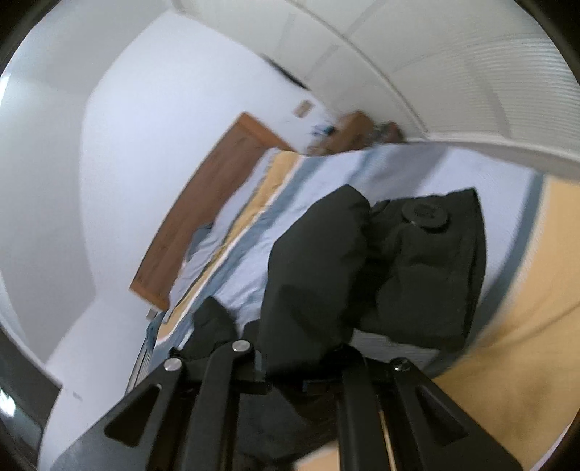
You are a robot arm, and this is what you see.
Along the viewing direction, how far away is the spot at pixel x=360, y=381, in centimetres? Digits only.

6.1

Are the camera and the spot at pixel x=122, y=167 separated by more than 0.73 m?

yes

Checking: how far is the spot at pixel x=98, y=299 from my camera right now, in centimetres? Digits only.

168.4

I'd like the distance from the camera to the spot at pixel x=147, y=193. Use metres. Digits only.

1.495

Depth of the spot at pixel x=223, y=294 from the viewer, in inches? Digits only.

31.0

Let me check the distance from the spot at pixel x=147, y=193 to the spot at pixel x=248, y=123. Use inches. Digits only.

37.6

